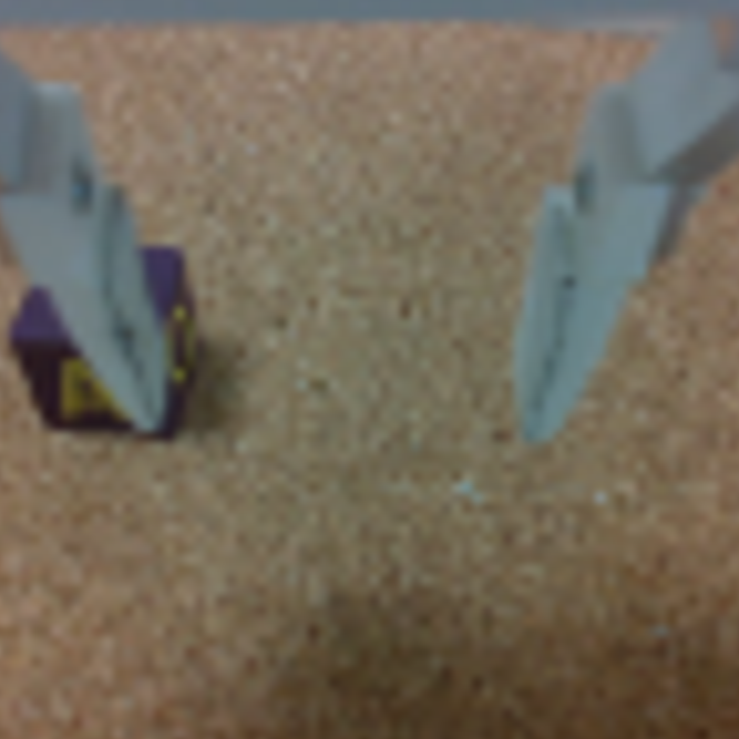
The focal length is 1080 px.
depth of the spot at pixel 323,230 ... 33 centimetres
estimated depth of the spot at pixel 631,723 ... 22 centimetres
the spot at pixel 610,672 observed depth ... 23 centimetres
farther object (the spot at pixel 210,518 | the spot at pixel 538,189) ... The spot at pixel 538,189
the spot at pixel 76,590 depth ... 25 centimetres
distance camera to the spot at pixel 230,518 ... 26 centimetres
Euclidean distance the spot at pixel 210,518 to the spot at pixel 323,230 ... 11 centimetres
